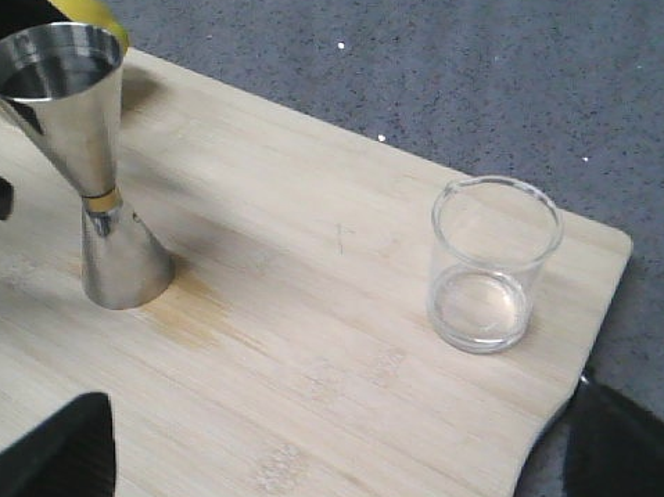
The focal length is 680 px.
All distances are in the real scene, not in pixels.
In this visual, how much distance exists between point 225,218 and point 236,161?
1.68 inches

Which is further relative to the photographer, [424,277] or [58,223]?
[58,223]

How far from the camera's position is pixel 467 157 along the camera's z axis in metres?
0.398

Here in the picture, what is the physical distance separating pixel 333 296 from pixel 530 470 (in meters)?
0.110

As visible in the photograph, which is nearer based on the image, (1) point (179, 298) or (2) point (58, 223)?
(1) point (179, 298)

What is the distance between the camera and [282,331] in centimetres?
29.6

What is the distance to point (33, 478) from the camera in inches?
3.40

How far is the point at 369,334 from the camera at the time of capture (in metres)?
0.293

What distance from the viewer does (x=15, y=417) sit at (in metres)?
0.272

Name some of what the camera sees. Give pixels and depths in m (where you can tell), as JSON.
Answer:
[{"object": "faint yellowish stain", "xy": [200, 310], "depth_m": 0.304}, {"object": "beaker", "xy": [491, 269]}]

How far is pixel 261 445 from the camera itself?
0.260 m

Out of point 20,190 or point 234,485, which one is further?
point 20,190

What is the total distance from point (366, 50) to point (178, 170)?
0.179 meters

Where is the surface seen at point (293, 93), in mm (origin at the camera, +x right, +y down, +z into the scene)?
(-25, -100, 440)

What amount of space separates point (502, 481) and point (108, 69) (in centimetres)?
20.4

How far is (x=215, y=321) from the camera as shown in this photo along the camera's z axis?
11.81 inches

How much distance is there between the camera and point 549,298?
1.001 feet

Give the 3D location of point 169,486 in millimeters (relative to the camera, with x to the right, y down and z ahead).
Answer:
(-59, 87, 250)
